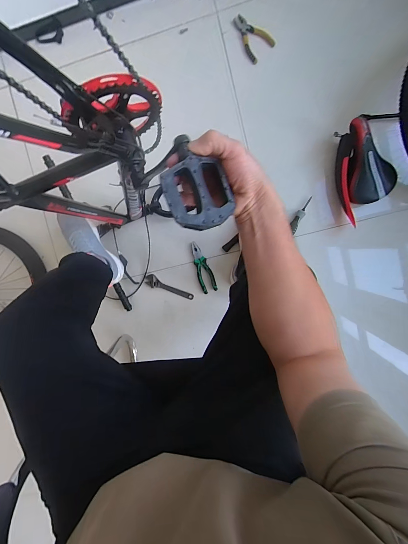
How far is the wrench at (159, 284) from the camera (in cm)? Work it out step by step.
Edge pixels: (146, 276), (192, 300)
True size parallel to the image plane ≈ 19.3 cm
Apparent size = √((192 − 146)² + (300 − 276)²) = 52 px
Focal length ≈ 260 px
Distance = focal length × true size / apparent size = 260 × 19.3 / 52 = 96.5 cm
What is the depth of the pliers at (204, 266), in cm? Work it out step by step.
Edge pixels: (191, 243), (207, 292)
True size parallel to the image plane ≈ 18.8 cm
Apparent size = √((207 − 191)² + (292 − 243)²) = 52 px
Distance = focal length × true size / apparent size = 260 × 18.8 / 52 = 94.0 cm
